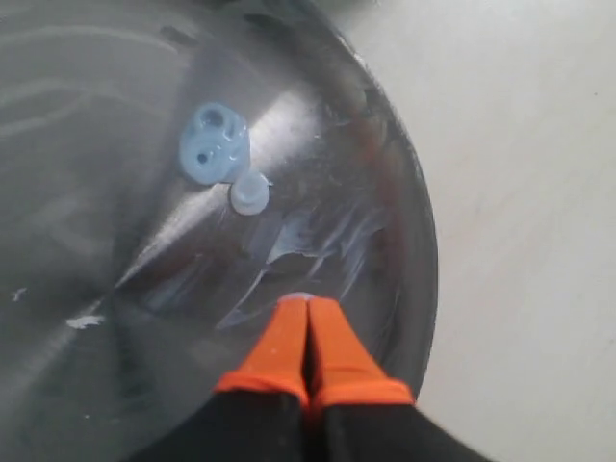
depth of point [345, 225]: 8.3 inches
point [334, 446] depth value: 2.5 inches
closer to viewer point [435, 369] vs point [20, 229]: point [20, 229]
Euclidean distance point [345, 225] to point [334, 446]: 5.9 inches
estimated depth of point [489, 295]: 9.5 inches
